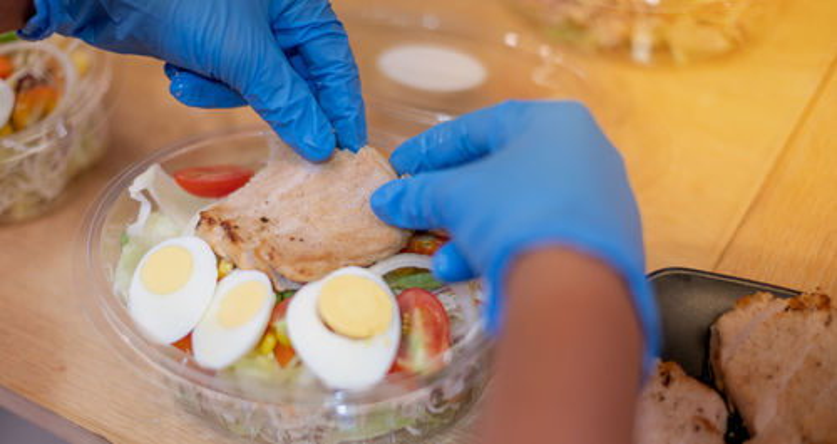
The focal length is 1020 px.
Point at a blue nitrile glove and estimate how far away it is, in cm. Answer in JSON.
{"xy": [519, 196], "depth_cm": 36.4}
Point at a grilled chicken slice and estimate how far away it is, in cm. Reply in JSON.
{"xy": [305, 218], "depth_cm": 47.3}
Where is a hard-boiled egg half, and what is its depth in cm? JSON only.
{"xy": [345, 327], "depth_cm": 41.4}
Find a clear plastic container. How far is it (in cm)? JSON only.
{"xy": [258, 397], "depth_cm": 40.8}
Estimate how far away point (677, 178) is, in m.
0.577
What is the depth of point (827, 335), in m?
0.443
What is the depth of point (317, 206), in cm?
47.7
